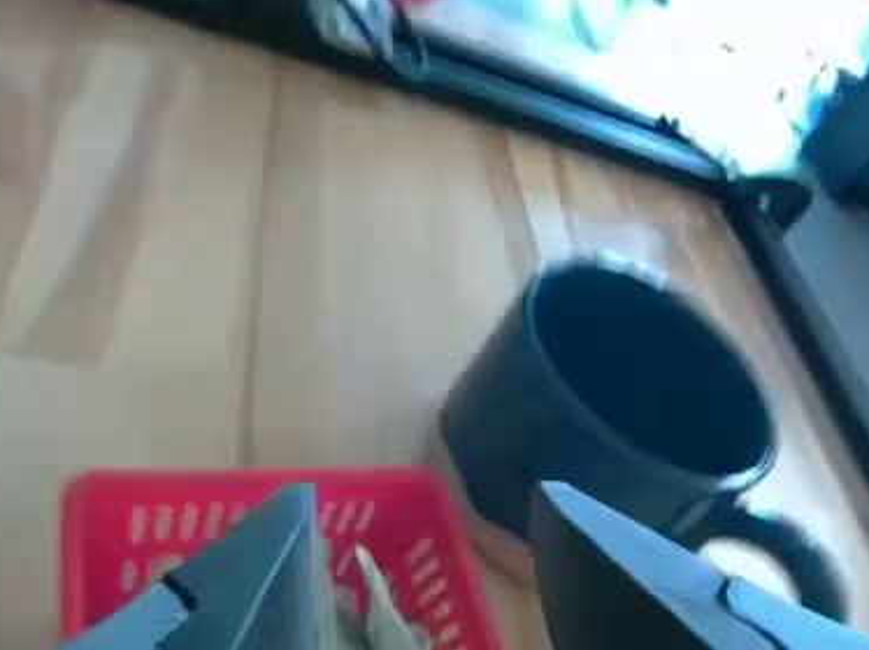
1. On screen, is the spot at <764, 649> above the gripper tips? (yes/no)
No.
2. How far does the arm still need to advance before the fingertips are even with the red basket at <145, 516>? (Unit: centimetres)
8.8 cm from the fingertips.
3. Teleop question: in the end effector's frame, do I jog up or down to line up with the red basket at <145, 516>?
For pointing at the red basket at <145, 516>, the required vertical shift in gripper coordinates is down.
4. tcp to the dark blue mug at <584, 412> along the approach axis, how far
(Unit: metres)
Roughly 0.127 m ahead of the tips.
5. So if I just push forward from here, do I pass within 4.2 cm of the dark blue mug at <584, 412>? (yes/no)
no
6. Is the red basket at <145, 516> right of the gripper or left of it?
I'm going with left.
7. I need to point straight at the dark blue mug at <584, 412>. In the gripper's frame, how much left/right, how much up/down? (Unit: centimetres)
Move the gripper 5.7 cm to the right and 3.3 cm down.
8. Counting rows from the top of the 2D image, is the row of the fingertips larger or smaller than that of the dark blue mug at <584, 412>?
The row number is larger for the fingertips.
